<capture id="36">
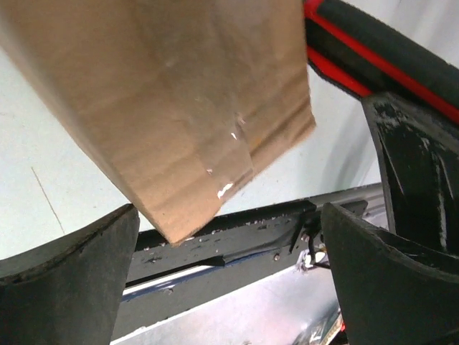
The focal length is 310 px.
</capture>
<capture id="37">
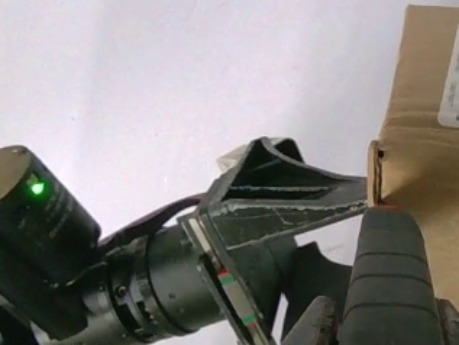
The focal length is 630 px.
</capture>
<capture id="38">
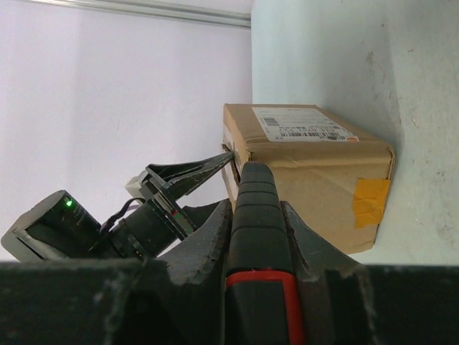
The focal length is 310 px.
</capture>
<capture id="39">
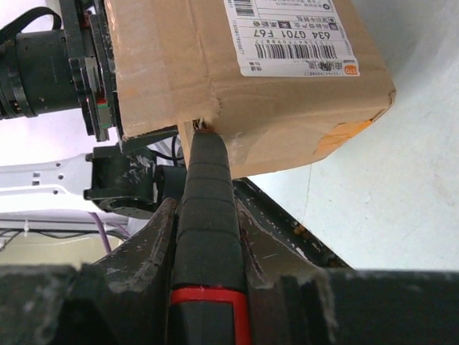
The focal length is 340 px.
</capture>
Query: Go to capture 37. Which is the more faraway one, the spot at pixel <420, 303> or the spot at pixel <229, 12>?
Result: The spot at pixel <229, 12>.
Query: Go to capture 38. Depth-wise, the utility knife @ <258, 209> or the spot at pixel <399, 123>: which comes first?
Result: The utility knife @ <258, 209>.
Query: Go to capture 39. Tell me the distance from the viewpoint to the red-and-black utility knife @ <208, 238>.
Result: 0.098 meters.
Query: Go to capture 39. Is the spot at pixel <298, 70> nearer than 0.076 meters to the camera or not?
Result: No.
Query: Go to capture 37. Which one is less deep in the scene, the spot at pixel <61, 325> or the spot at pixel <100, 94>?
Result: The spot at pixel <61, 325>.
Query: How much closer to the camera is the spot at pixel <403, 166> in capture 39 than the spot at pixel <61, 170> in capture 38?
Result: 0.502 meters.
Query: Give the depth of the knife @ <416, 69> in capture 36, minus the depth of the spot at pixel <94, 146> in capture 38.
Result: -0.650 meters.
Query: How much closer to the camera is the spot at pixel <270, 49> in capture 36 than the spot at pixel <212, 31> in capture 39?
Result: 0.064 meters.
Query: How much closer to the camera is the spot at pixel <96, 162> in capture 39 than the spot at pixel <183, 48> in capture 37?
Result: 0.425 meters.
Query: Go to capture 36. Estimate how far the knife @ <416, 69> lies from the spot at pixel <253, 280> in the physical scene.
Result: 0.399 meters.
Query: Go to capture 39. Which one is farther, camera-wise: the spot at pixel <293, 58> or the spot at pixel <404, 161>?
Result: The spot at pixel <404, 161>.
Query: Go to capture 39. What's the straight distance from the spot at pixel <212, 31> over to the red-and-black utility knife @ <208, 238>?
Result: 0.130 meters.
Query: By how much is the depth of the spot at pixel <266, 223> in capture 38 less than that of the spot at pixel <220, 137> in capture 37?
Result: 0.702 meters.
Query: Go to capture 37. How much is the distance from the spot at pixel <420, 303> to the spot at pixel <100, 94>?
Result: 0.738 meters.
